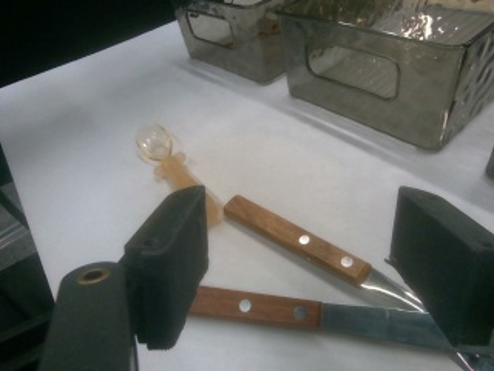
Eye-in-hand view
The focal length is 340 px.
The range from the camera to the spoon seen at 155,139 is 30.1cm.
The handle seen at 257,218 sits 20.5cm from the camera.
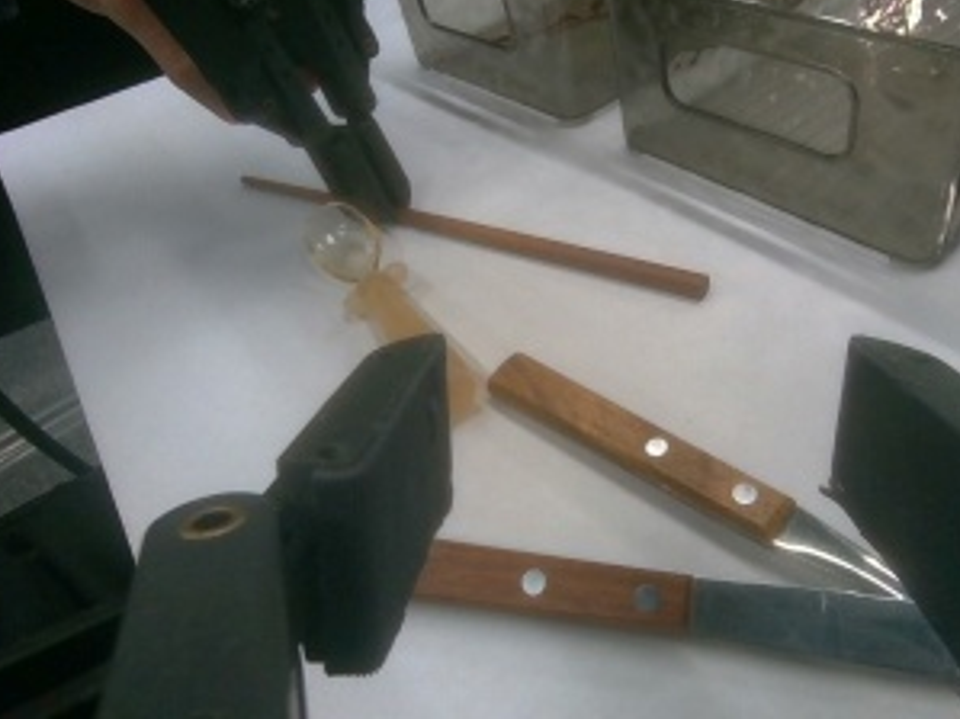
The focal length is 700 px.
The range from the camera to the handle seen at 653,454 is 18.7cm.
The knife seen at 810,624 sits 15.1cm from the camera.
